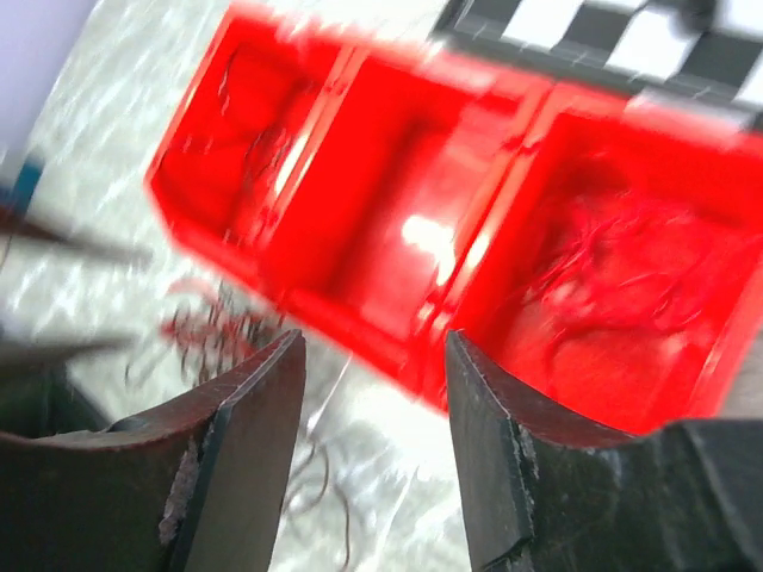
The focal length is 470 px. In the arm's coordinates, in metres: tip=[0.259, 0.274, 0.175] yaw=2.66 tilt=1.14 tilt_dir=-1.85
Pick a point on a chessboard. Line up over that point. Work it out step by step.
Chessboard: at (628, 47)
Spot straight below the gripper: (489, 365)
Error right in the picture ≈ 0.097 m
Error up in the picture ≈ 0.184 m
Picture right, in the arm's axes = (cos(yaw), sin(yaw)) = (cos(2.66), sin(2.66)) = (-0.886, 0.463)
Picture up, in the arm's axes = (-sin(yaw), cos(yaw)) = (-0.463, -0.886)
Move = error right × picture right + error up × picture up = 0.097 × (-0.886, 0.463) + 0.184 × (-0.463, -0.886) = (-0.171, -0.118) m
Target = tip + move = (0.259, 0.274) + (-0.171, -0.118) = (0.088, 0.156) m
Distance to move = √((-0.171)² + (-0.118)²) = 0.208 m
Lined up before the move (within 0.02 m)? 0.208 ≥ 0.02, so no
